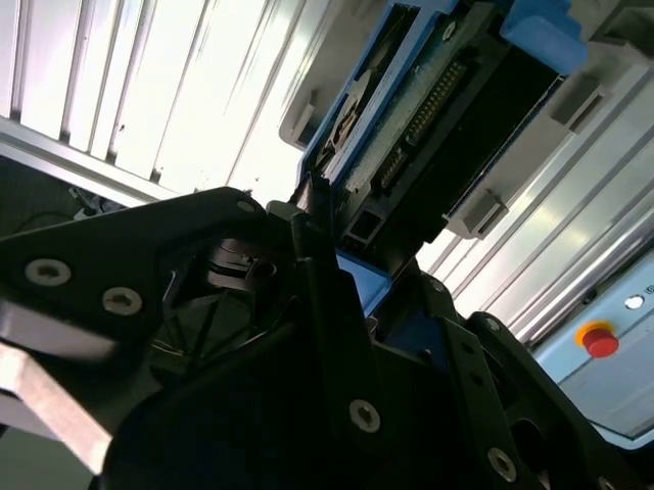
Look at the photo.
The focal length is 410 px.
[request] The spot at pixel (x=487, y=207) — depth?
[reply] 35 cm.
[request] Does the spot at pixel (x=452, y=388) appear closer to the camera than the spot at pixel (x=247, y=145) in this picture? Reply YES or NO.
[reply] YES.
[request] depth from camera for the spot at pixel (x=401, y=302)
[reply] 13 cm.
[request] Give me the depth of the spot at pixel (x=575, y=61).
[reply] 9 cm.
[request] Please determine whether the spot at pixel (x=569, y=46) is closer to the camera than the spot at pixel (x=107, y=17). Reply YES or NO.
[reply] YES.
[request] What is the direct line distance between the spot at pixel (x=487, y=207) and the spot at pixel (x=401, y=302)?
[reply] 25 cm.
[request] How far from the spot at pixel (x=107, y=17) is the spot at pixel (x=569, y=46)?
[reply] 33 cm.
